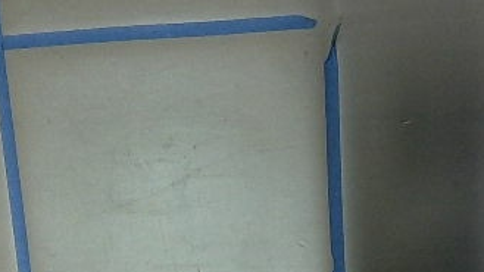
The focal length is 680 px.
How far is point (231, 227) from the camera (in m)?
0.505
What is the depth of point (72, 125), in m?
0.498
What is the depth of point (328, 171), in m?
0.492
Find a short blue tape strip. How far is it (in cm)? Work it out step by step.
Pixel: (169, 31)
Opposite edges: (3, 42), (316, 21)
Apparent span = √((316 - 3)² + (42 - 21)²) = 314 px
Physical span ≈ 22.4 cm
Depth = focal length · physical span / apparent span = 680 · 22.4 / 314 = 48.5 cm
